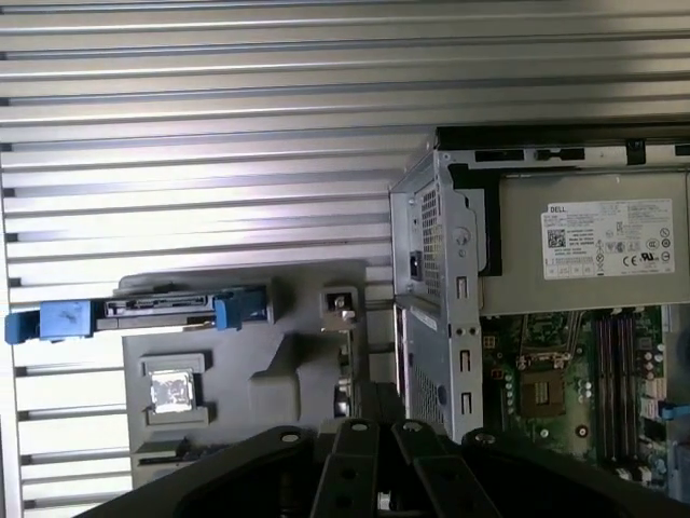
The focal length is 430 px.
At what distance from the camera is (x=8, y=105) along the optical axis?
0.37m

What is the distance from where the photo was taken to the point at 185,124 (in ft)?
1.24

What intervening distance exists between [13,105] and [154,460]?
0.33 meters

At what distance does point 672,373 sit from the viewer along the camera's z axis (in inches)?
15.93

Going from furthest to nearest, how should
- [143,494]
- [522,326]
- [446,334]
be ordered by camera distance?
1. [522,326]
2. [446,334]
3. [143,494]

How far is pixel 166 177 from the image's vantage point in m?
0.38

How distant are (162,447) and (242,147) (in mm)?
270

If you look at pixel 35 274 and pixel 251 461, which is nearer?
pixel 251 461

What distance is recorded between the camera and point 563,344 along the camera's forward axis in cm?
38.0

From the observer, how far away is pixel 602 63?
39.2cm

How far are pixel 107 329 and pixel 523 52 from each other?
40.6 centimetres

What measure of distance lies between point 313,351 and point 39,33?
0.37 metres

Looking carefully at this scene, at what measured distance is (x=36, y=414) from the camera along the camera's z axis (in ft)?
1.23

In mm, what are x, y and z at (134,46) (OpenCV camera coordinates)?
(-188, -193, 376)

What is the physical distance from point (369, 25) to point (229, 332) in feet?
1.00

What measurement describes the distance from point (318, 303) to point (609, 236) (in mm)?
230

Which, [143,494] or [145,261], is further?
[145,261]

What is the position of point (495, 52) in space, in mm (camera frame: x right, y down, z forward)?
(138, -194, 389)

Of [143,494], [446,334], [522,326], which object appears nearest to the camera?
[143,494]

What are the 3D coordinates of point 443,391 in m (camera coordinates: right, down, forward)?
(0.054, 0.071, 0.235)

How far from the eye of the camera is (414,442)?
0.345ft

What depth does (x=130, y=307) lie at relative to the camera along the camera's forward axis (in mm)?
230

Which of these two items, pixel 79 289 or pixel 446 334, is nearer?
pixel 446 334
